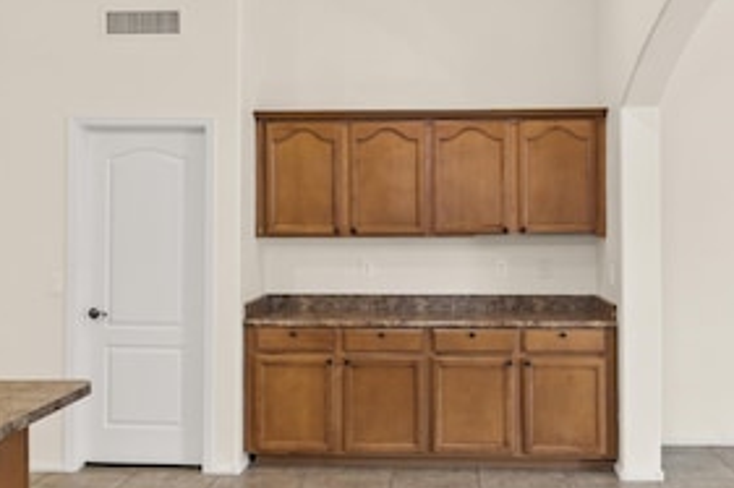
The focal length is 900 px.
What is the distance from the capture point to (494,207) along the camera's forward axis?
5.80m

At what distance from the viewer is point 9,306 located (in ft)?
18.7

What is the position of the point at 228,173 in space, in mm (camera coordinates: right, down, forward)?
(-846, -433, 5583)

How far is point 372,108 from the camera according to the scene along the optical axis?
6.14m

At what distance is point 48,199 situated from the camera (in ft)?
18.6

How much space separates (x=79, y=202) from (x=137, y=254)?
473mm

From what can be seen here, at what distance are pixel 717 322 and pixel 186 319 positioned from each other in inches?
136

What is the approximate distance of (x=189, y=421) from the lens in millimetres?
5741

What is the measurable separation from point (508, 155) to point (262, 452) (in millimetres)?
2457

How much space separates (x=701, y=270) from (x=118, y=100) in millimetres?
3906

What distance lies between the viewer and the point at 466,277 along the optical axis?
20.1 feet

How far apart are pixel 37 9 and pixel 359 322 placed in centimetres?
279

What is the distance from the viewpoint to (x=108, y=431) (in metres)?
5.80

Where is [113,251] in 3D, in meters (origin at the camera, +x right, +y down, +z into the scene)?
(-1.60, 0.05, 5.78)

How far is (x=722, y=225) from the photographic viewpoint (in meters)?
5.84

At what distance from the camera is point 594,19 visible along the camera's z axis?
19.7 ft

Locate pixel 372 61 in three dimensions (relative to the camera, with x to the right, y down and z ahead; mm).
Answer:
(43, -1250, 6164)

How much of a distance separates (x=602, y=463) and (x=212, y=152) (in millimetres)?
3102
